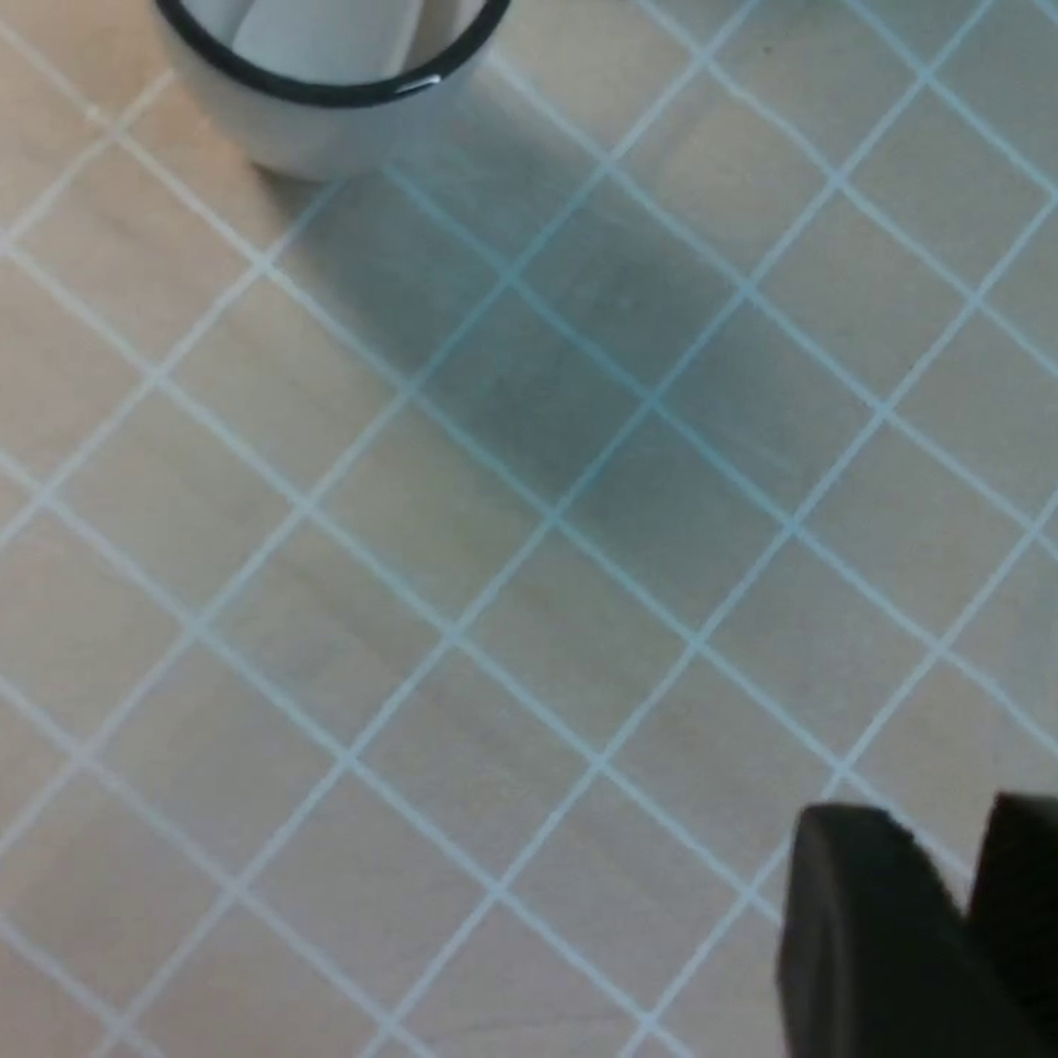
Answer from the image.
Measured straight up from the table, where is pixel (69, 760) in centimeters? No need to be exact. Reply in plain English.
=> Relative to the table, the height of pixel (69, 760) is 0 cm.
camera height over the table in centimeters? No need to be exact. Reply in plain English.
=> The camera is 32 cm above the table.
